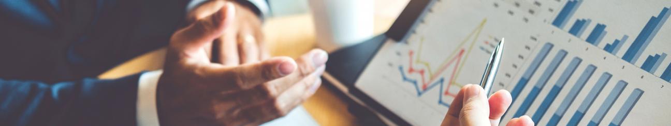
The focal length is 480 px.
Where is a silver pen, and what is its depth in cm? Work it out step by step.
Pixel: (492, 68)
Endpoints: (484, 92), (502, 38)
Size in pixels = √((502 − 484)² + (92 − 38)²) = 57 px
Real size ≈ 5.0 cm
Distance from the camera = focal length × real size ÷ size in pixels = 480 × 5.0 ÷ 57 = 42.1 cm
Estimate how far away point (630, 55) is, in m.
0.422
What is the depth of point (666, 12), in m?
0.409
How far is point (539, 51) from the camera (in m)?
0.469
